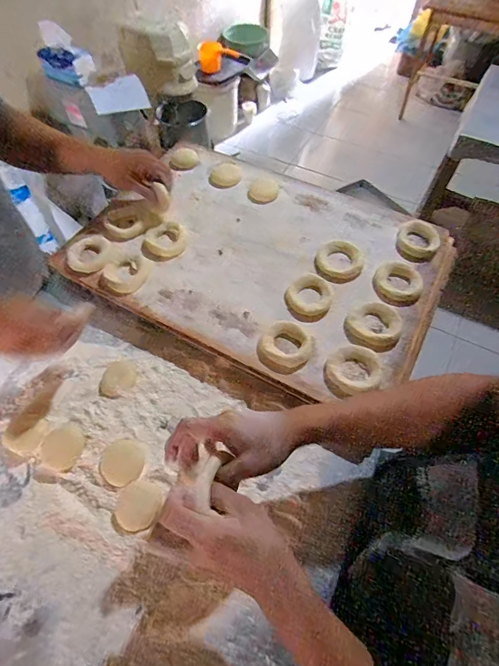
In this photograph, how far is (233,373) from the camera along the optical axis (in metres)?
0.589

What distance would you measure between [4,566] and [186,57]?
6.163 feet

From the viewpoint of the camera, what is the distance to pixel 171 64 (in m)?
1.614

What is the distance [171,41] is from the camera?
1.522 m

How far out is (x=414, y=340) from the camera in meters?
0.574

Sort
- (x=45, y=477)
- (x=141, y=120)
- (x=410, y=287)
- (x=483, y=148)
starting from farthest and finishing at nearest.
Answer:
(x=141, y=120)
(x=483, y=148)
(x=410, y=287)
(x=45, y=477)

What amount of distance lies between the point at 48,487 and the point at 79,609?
149 millimetres

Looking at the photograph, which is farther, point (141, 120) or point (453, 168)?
point (141, 120)

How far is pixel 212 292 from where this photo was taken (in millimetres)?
625

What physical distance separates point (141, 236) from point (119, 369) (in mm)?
248

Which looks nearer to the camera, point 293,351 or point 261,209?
point 293,351

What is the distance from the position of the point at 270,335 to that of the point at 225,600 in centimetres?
33.8

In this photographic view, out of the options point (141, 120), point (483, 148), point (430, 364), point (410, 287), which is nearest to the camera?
point (410, 287)

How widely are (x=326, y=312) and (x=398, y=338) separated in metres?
0.114

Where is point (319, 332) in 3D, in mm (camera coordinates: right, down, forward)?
(107, -1, 570)

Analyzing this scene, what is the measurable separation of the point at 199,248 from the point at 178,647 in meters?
0.565

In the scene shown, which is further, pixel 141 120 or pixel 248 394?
pixel 141 120

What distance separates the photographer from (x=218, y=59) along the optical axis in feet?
7.357

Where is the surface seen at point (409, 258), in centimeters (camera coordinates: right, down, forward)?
(28.4, -13.4, 66.1)

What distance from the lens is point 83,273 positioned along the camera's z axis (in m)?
0.651

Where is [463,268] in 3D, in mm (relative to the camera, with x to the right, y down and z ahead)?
(397, -121, 690)

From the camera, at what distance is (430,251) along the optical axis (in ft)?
2.172

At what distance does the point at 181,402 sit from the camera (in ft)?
1.872
